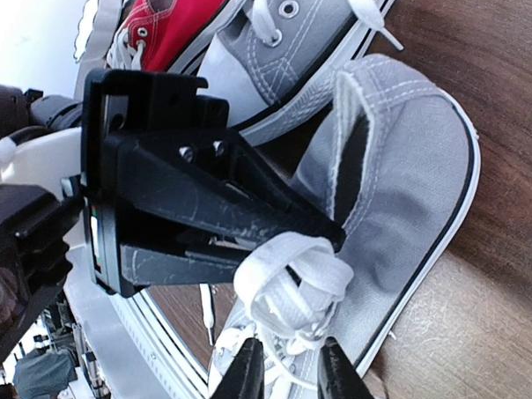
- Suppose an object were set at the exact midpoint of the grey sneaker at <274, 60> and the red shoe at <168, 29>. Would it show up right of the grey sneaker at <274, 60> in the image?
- no
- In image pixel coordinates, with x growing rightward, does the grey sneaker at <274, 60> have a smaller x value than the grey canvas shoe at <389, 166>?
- yes
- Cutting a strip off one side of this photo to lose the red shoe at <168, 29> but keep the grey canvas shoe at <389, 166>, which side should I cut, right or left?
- left
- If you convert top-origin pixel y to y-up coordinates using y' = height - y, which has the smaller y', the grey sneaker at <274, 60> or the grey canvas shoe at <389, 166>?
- the grey canvas shoe
